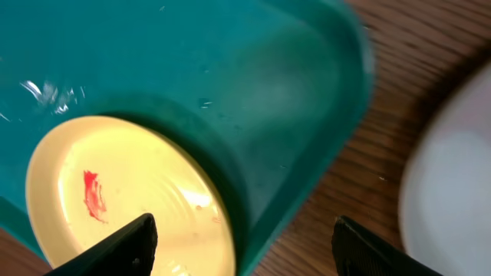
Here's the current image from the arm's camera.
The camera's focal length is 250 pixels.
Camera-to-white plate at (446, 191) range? 0.134 m
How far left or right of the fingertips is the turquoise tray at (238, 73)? 0.004 m left
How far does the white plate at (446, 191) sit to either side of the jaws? 0.110 m right
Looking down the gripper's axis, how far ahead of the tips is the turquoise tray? 0.086 m
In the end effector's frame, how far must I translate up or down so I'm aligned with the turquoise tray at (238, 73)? 0.042 m up
